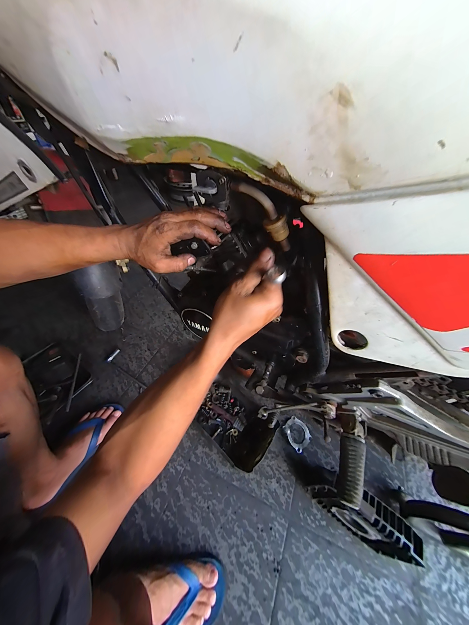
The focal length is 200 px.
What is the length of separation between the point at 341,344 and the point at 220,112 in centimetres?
26.4

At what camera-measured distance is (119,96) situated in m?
0.161

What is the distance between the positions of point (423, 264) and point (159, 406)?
30.2 centimetres

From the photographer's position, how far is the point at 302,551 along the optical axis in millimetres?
468

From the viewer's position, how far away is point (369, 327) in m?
0.215

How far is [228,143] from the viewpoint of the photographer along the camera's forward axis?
0.165 meters

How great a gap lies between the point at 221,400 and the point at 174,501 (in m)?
0.270

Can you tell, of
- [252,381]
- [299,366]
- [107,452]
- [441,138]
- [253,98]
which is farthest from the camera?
[252,381]

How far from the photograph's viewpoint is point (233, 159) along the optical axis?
6.97 inches

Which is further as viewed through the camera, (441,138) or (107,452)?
(107,452)

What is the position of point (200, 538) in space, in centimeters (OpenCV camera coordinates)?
(-8.2, 53.9, 47.0)

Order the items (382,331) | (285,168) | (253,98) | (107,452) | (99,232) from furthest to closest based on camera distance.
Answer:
(99,232), (107,452), (382,331), (285,168), (253,98)

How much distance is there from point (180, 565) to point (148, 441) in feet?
1.394

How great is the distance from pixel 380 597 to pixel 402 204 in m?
0.784

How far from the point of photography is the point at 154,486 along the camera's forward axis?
524 millimetres

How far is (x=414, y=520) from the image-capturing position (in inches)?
19.35

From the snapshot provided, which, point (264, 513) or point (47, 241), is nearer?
point (47, 241)

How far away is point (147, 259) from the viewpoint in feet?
0.947

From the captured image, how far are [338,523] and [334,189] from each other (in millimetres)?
734

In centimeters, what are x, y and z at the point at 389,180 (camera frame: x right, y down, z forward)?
(10.8, -9.2, 13.7)

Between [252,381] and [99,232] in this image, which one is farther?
[252,381]

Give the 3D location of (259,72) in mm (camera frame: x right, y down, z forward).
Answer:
(16, -156, 128)

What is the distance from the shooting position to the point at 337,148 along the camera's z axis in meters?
0.139
